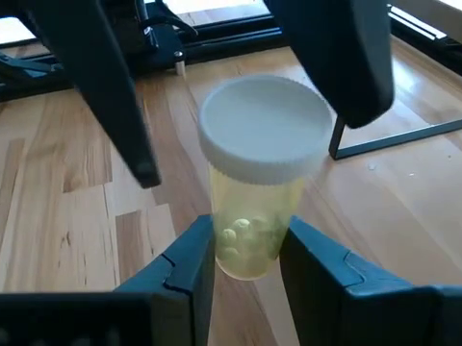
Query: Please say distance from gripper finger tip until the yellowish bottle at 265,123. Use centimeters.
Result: Around 5.4 centimeters, I'd say.
